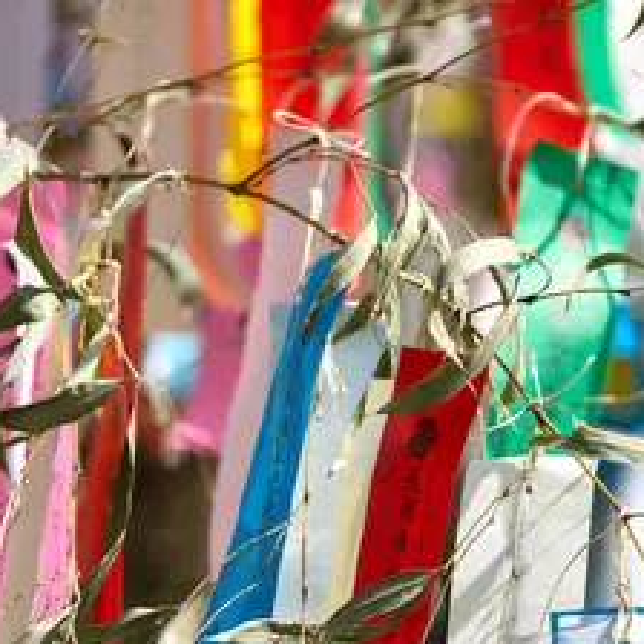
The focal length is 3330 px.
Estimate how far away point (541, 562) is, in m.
1.539
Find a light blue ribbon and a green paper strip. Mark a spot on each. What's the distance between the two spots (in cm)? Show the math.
Light blue ribbon: pixel (242, 579), depth ≈ 154.1 cm
Green paper strip: pixel (553, 274), depth ≈ 175.5 cm
Gap across the image ≈ 23.1 cm
Depth gap = 175.5 - 154.1 = 21.4 cm
Straight-line distance = √(gap across the image² + depth gap²) = √(23.1² + 21.4²) = 31.5 cm
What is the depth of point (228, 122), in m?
2.009
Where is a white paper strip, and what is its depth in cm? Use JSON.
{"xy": [311, 573], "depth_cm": 160.6}
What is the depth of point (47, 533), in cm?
167.1
